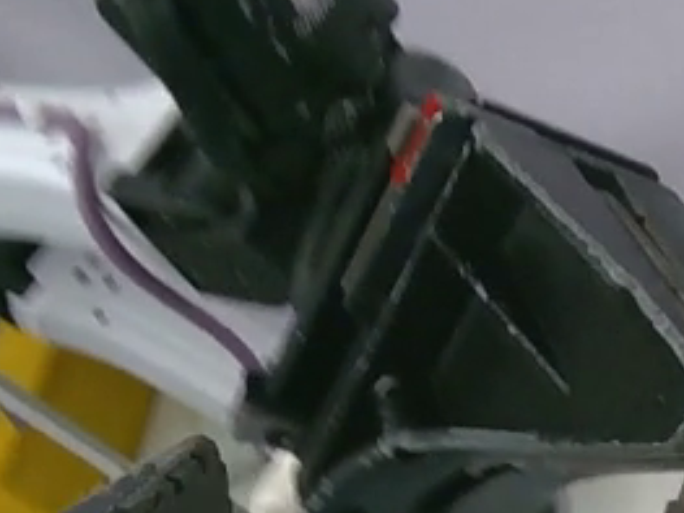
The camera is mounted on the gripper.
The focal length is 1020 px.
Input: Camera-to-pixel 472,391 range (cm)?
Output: 20.2
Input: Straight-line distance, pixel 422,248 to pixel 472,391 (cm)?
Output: 3.0
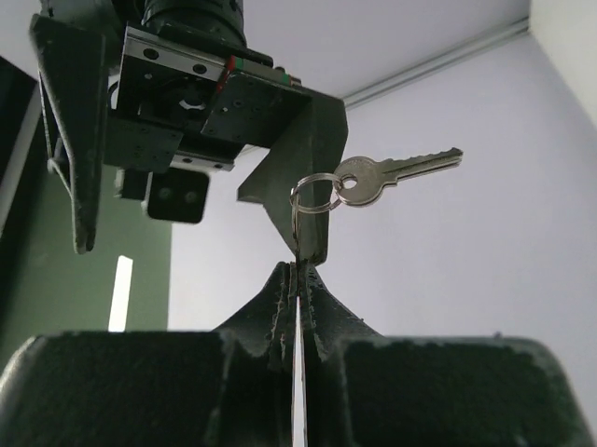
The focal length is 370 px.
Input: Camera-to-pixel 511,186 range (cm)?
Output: 64.0
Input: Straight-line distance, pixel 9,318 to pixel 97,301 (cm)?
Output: 64.1
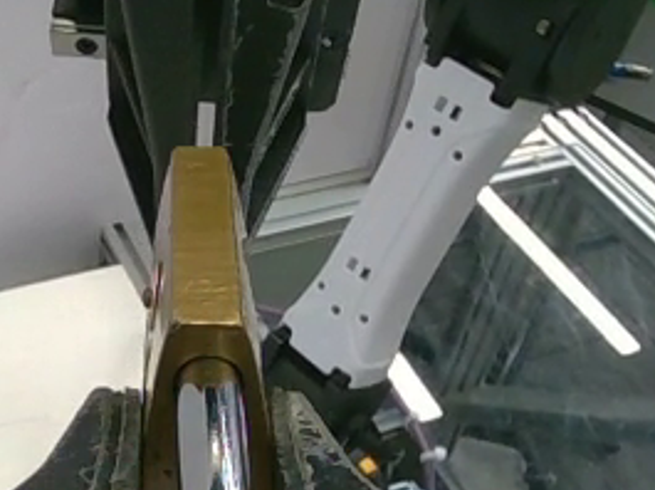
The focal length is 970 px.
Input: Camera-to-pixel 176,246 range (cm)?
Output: 12.3
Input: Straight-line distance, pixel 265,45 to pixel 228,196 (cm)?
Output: 7.7
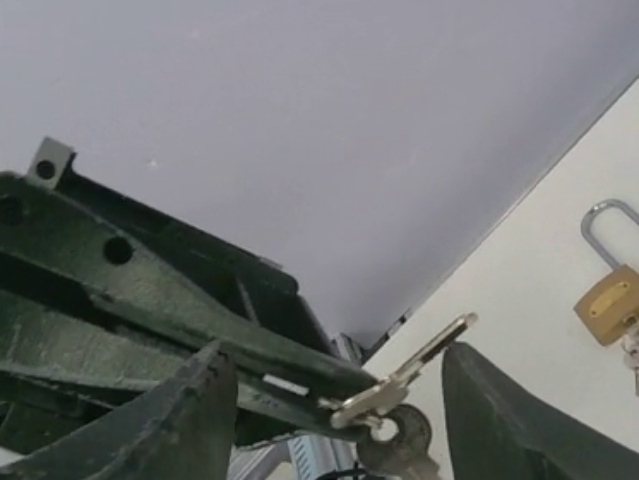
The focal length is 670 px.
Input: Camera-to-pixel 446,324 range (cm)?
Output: 68.5
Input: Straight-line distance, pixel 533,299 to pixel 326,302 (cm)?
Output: 27.8
